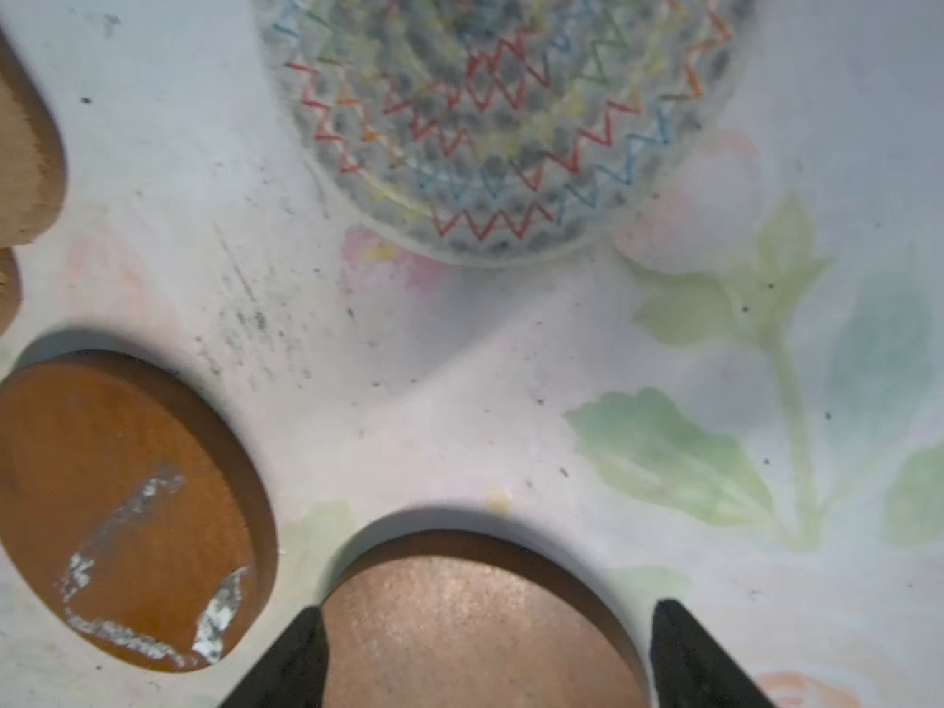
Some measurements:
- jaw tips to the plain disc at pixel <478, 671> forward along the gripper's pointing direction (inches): 0.9
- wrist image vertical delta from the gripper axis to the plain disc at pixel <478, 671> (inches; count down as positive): 2.1
